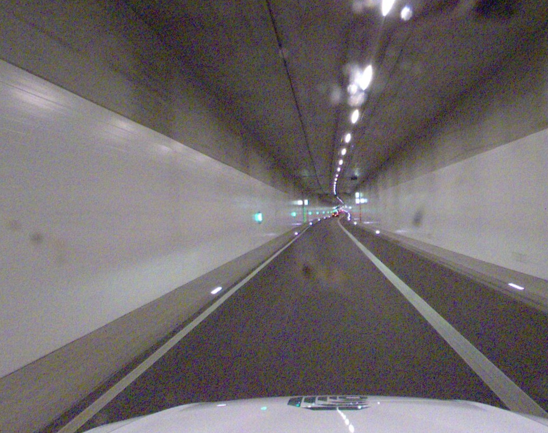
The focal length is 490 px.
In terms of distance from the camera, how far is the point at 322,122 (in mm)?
19157

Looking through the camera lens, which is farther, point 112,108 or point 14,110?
point 112,108

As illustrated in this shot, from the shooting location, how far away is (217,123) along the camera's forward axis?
14.6m

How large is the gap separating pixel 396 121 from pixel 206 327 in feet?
48.8

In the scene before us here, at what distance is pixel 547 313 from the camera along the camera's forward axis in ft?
21.9

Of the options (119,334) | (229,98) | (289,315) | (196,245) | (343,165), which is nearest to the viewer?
(119,334)

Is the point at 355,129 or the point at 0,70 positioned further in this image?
the point at 355,129

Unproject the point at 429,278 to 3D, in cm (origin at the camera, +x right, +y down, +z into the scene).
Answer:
(346, 133, 1052)

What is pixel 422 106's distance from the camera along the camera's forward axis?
16414 mm

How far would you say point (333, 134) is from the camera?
72.5 ft

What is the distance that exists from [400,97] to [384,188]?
21608mm

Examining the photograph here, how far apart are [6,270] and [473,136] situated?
12.5 metres

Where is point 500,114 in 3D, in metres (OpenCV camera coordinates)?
(5.64, -2.49, 11.61)

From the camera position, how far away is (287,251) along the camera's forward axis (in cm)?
1865

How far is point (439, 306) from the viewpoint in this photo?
24.2ft

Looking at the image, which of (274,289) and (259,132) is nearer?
(274,289)

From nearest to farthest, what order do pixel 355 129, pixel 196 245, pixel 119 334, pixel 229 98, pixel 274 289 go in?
pixel 119 334 → pixel 274 289 → pixel 196 245 → pixel 229 98 → pixel 355 129

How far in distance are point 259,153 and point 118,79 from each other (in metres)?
15.8

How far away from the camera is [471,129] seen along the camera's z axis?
1407cm

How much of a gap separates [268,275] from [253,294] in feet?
8.95

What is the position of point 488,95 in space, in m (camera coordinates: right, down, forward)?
(5.72, -3.18, 12.42)

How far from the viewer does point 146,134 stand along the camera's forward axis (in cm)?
881

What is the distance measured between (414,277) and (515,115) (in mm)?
4349
